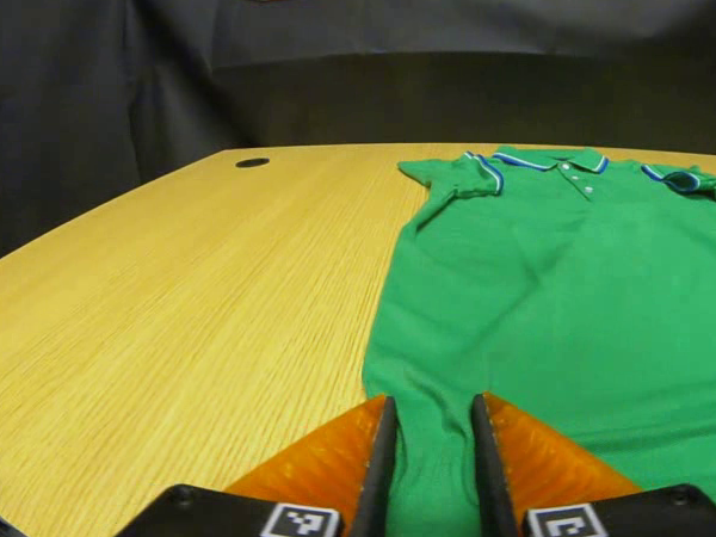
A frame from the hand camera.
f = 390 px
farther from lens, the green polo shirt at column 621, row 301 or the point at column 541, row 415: green polo shirt at column 621, row 301
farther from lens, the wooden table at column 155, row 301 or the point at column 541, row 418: wooden table at column 155, row 301
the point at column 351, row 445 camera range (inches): 4.4
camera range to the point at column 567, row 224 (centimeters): 28.7
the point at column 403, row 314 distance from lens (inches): 8.5
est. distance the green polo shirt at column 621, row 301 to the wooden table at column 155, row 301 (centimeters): 30.9
